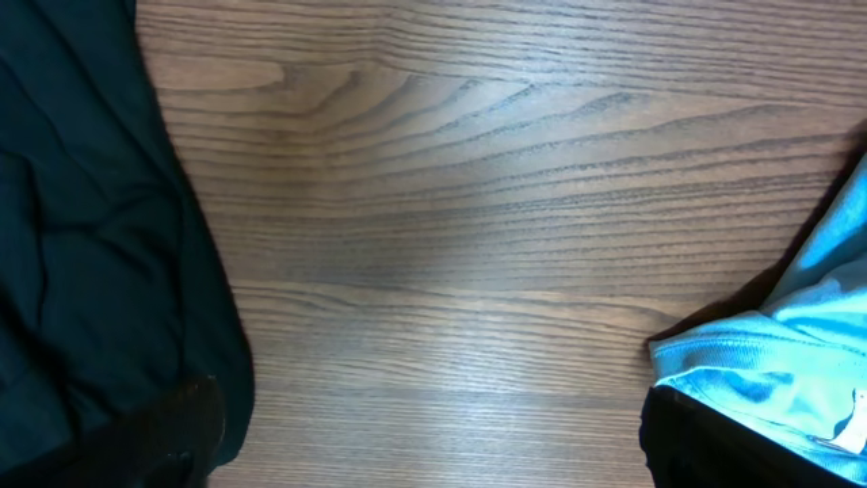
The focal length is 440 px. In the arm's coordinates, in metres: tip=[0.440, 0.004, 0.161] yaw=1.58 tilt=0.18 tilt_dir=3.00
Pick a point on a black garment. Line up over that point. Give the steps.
Black garment: at (118, 316)
Where the gripper would land: (425, 224)
Offset right in the image ≈ -0.179 m
Offset up in the image ≈ -0.053 m
Image right, in the arm's axes = (cos(yaw), sin(yaw)) = (cos(1.58), sin(1.58)) = (-0.009, 1.000)
Image up, in the arm's axes = (-sin(yaw), cos(yaw)) = (-1.000, -0.009)
Move = offset right × image right + offset up × image up = -0.179 × (-0.009, 1.000) + (-0.053) × (-1.000, -0.009) = (0.055, -0.179) m
Target = tip + move = (0.440, 0.004) + (0.055, -0.179) = (0.495, -0.175) m
Length of the move = √(0.055² + (-0.179)²) = 0.187 m
Lined up before the move (within 0.02 m)? 0.187 ≥ 0.02, so no
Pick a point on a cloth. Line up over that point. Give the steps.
Cloth: at (768, 365)
Where the gripper would land: (425, 224)
Offset right in the image ≈ 0.201 m
Offset up in the image ≈ -0.076 m
Image right, in the arm's axes = (cos(yaw), sin(yaw)) = (cos(1.58), sin(1.58)) = (-0.009, 1.000)
Image up, in the arm's axes = (-sin(yaw), cos(yaw)) = (-1.000, -0.009)
Move = offset right × image right + offset up × image up = 0.201 × (-0.009, 1.000) + (-0.076) × (-1.000, -0.009) = (0.074, 0.202) m
Target = tip + move = (0.440, 0.004) + (0.074, 0.202) = (0.514, 0.206) m
Length of the move = √(0.074² + 0.202²) = 0.215 m
Lined up before the move (within 0.02 m)? 0.215 ≥ 0.02, so no
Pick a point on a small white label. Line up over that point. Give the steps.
Small white label: at (841, 441)
Where the gripper would land: (425, 224)
Offset right in the image ≈ 0.263 m
Offset up in the image ≈ -0.131 m
Image right, in the arm's axes = (cos(yaw), sin(yaw)) = (cos(1.58), sin(1.58)) = (-0.009, 1.000)
Image up, in the arm's axes = (-sin(yaw), cos(yaw)) = (-1.000, -0.009)
Move = offset right × image right + offset up × image up = 0.263 × (-0.009, 1.000) + (-0.131) × (-1.000, -0.009) = (0.129, 0.264) m
Target = tip + move = (0.440, 0.004) + (0.129, 0.264) = (0.569, 0.268) m
Length of the move = √(0.129² + 0.264²) = 0.294 m
Lined up before the move (within 0.02 m)? 0.294 ≥ 0.02, so no
